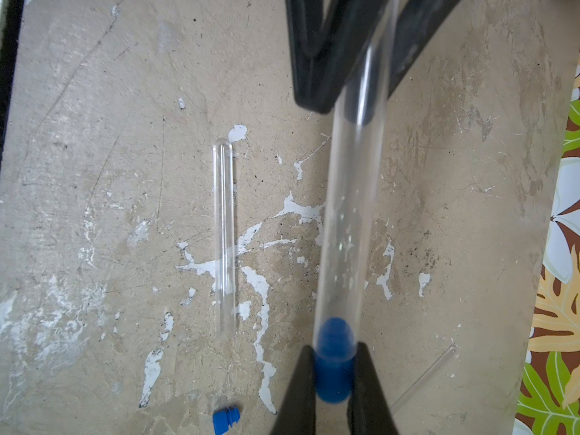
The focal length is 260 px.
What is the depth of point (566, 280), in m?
0.49
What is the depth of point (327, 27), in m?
0.06
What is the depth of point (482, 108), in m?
0.36
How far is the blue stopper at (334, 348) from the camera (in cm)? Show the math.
Physical span ≈ 2.6 cm
Endpoints: (331, 403), (336, 317)
Span in the image = √((336 - 331)² + (403 - 317)²) = 86 px
Distance = focal length × physical span / span in the image = 260 × 2.6 / 86 = 7.9 cm
